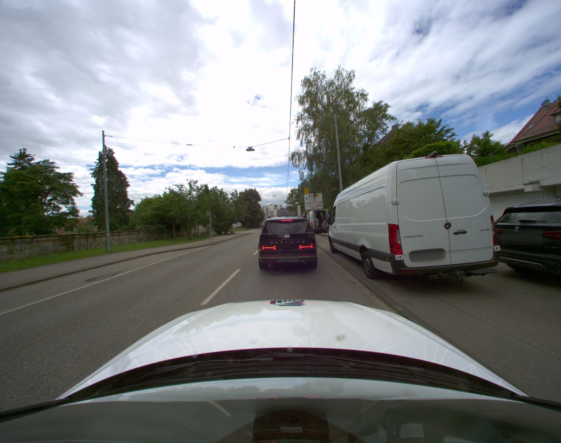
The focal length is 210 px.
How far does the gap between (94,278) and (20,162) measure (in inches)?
3398

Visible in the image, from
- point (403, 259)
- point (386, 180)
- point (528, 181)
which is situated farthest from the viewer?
point (528, 181)

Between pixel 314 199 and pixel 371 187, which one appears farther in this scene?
pixel 314 199

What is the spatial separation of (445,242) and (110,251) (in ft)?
61.4

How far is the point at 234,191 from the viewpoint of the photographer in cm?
3477

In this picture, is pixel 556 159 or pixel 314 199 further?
pixel 314 199

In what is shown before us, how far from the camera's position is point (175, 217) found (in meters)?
22.0

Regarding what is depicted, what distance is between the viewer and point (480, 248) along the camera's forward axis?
390cm

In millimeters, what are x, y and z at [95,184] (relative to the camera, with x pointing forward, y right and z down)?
(43991, -39554, -7358)

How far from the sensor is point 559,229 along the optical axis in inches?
143

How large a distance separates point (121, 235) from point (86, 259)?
9.22 metres

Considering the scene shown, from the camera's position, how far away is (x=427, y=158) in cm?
403

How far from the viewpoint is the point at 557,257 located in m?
3.58

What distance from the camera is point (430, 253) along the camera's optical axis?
3.86m

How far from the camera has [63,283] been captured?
6885 millimetres

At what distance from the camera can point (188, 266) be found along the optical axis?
8.06m

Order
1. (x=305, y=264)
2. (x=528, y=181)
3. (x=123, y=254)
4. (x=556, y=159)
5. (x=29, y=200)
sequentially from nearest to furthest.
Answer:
(x=305, y=264) → (x=556, y=159) → (x=528, y=181) → (x=123, y=254) → (x=29, y=200)

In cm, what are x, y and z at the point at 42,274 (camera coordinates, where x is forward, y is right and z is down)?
(824, -949, 209)

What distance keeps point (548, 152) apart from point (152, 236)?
31088 mm

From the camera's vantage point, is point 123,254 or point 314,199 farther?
point 314,199

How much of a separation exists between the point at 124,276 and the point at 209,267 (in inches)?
112

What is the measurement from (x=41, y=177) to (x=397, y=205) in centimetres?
5353

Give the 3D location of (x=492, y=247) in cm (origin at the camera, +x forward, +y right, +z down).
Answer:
(390, 386, 50)
